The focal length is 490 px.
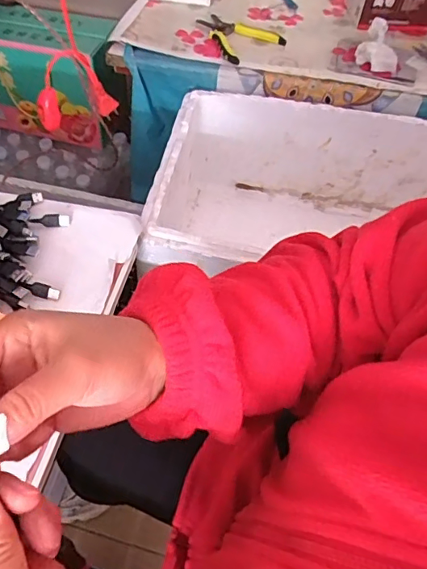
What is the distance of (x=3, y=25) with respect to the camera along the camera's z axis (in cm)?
97.8

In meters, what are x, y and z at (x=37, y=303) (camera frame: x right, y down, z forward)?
(-0.195, 0.021, 0.530)

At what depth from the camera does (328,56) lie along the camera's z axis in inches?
32.67

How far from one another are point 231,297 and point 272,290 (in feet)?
0.152

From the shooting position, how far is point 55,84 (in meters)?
0.986

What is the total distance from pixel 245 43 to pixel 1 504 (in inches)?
32.52

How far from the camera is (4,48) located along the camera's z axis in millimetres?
949

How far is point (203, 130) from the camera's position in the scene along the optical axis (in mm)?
857

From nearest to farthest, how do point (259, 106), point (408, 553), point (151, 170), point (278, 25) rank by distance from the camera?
point (408, 553)
point (259, 106)
point (278, 25)
point (151, 170)

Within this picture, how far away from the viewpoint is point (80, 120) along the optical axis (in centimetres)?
105.5

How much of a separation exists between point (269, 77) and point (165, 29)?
0.214 m

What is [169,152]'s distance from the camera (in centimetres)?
71.1

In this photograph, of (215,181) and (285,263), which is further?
(215,181)

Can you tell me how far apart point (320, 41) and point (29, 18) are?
0.610 metres

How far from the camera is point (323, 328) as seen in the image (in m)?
0.352

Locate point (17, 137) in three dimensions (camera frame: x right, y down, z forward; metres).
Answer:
(-0.468, -0.352, 1.116)

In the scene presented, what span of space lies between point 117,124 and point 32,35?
0.918ft

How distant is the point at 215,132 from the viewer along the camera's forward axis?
858 mm

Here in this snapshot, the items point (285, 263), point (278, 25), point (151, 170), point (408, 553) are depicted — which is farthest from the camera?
point (151, 170)

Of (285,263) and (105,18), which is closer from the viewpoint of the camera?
(285,263)

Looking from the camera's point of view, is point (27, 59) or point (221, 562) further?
point (27, 59)

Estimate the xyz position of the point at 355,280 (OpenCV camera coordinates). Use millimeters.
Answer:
(96, -4, 348)

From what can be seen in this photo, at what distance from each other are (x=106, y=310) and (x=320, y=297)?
0.870 feet
